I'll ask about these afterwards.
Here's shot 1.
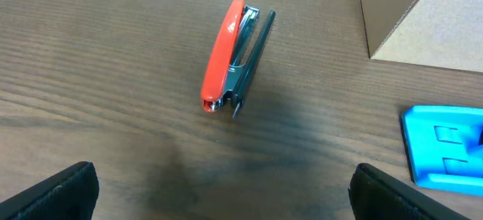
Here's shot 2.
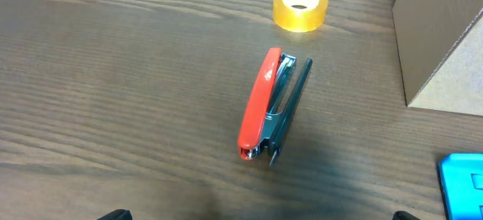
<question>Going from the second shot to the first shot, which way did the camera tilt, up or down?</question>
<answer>down</answer>
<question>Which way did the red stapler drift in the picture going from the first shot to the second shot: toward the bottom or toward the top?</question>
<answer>toward the bottom</answer>
